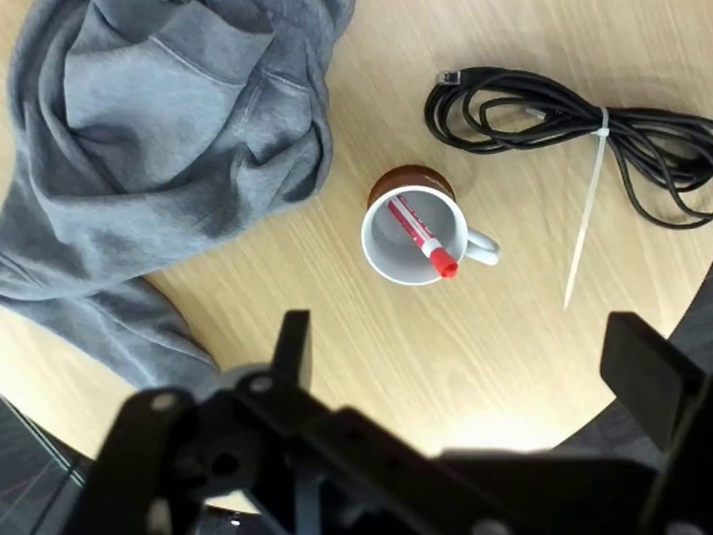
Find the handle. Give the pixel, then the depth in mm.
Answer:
(483, 248), 486 mm

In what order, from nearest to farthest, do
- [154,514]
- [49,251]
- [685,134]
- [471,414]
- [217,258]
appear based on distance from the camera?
[154,514] → [685,134] → [49,251] → [217,258] → [471,414]

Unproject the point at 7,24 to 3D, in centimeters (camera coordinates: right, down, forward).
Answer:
(-33.7, -23.4, 52.6)

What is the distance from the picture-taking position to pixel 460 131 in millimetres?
533

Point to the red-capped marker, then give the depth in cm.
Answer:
(418, 232), 49.6 cm

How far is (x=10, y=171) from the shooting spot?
1.904 feet

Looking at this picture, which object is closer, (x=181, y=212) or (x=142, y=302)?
(x=181, y=212)

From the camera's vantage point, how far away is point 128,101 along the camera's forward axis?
17.38 inches

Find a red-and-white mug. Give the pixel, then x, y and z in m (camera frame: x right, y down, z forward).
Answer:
(386, 241), at (0.030, -0.027, 0.554)

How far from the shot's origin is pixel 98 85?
16.25 inches

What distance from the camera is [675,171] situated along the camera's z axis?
51.1cm

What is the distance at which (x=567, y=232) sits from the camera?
566 mm

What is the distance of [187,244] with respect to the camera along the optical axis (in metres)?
0.52

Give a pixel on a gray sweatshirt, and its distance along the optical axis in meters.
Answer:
(141, 157), 0.491 meters

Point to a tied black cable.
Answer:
(565, 118)

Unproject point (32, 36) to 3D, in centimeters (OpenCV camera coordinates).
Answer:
(-26.6, -19.0, 44.8)

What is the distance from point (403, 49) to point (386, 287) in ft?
0.80

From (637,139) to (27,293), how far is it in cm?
62.1

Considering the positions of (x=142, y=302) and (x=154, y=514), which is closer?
(x=154, y=514)

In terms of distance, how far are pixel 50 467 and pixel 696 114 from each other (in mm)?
1955

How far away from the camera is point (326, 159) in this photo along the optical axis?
1.723ft

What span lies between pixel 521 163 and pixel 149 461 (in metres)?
0.51
